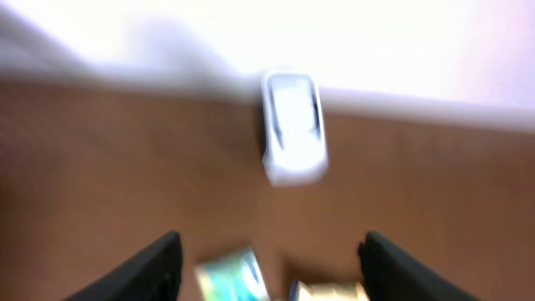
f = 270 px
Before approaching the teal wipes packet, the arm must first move 4.7cm left and 20.1cm down.
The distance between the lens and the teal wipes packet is 31.9cm.
